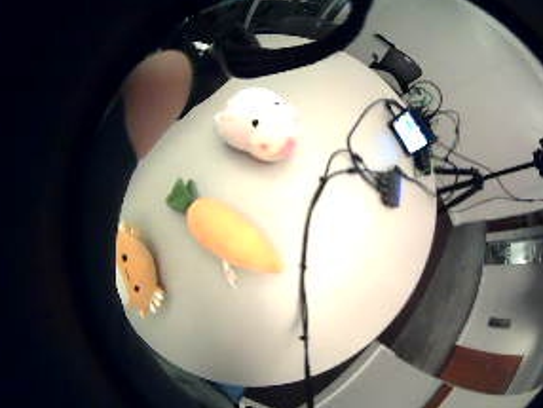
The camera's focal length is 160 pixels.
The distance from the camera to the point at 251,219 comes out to 0.253 meters.
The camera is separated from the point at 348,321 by 0.207 meters.
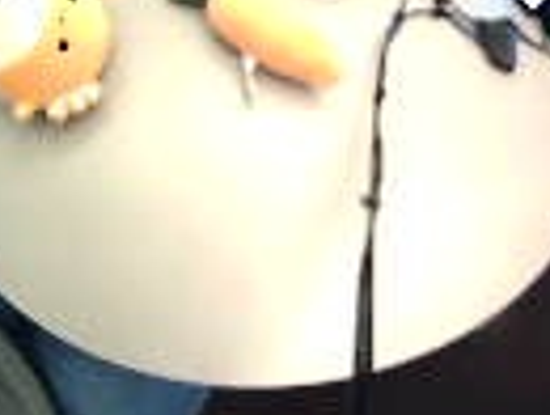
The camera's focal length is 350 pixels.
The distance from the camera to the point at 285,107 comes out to 0.305 meters.
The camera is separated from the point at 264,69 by 0.311 meters.
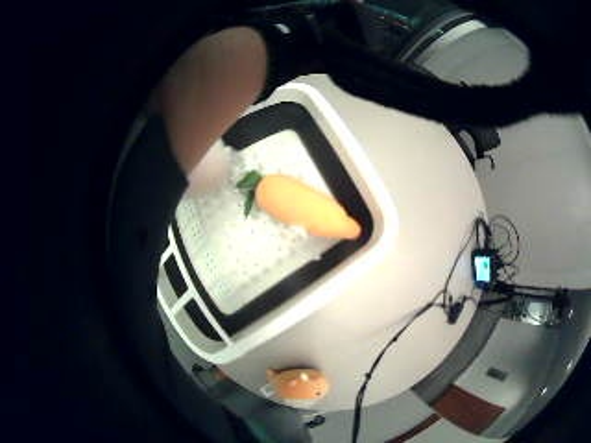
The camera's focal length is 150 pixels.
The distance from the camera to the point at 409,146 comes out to 0.383 meters.
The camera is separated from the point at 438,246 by 0.371 meters.
